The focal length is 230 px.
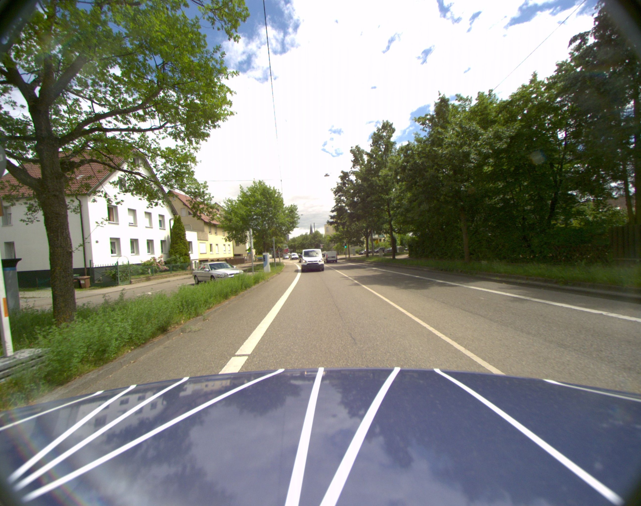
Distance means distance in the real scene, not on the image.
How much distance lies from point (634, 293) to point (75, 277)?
97.1 feet

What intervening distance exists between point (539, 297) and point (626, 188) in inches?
296

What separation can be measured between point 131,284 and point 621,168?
28.4 m

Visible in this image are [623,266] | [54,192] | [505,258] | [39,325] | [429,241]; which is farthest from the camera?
[429,241]

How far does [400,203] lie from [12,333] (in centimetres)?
2708

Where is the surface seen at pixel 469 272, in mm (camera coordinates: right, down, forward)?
(7600, 871, 11535)

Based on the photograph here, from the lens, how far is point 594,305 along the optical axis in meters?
6.06

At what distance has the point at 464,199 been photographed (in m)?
11.9

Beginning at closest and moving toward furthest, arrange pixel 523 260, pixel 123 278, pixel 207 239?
pixel 523 260, pixel 123 278, pixel 207 239

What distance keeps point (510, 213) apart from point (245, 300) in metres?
15.6

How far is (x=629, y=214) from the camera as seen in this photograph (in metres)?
9.46

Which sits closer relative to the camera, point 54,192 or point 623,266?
point 54,192

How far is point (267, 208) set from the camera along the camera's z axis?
1170 inches

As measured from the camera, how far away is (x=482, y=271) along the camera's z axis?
36.1 feet

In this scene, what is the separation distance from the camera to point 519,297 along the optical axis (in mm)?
7312

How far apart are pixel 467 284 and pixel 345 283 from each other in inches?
222

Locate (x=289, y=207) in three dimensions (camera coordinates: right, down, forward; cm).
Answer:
(-426, -632, 2984)

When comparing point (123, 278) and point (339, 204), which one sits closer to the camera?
point (123, 278)

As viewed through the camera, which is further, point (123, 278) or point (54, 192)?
point (123, 278)

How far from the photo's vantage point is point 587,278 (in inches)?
291

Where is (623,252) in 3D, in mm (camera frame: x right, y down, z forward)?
(11776, -105, 8796)

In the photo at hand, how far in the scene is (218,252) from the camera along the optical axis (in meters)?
38.4

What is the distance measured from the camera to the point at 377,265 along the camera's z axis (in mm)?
24075
